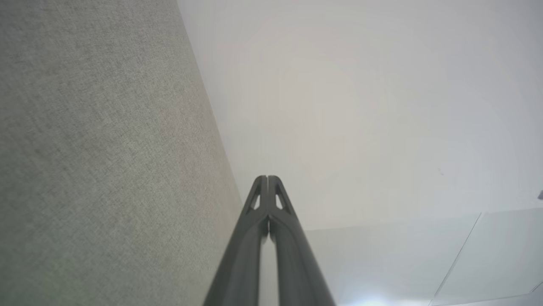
**How far from the camera would you say point [186, 143] is?**
Roughly 271 millimeters.

**Tell me which of point [124, 101] and point [175, 208] sits nearer to the lens.**
I'd say point [124, 101].

**which of point [121, 276] and point [58, 75] does the camera see from farther away**
Looks like point [121, 276].

**please estimate depth for point [57, 199]**
Approximately 121 millimeters.

**Please give distance of point [42, 31] from point [186, 143].**
I'd say 169 millimeters.

**From where this photo was taken, how far away is point [42, 31]?**
Roughly 120 millimeters.

**Next, the distance between point [175, 208] and point [121, 276].**
The distance is about 80 millimeters.

**Point [58, 75] is how far from point [124, 101]?**
Just about 53 millimeters.

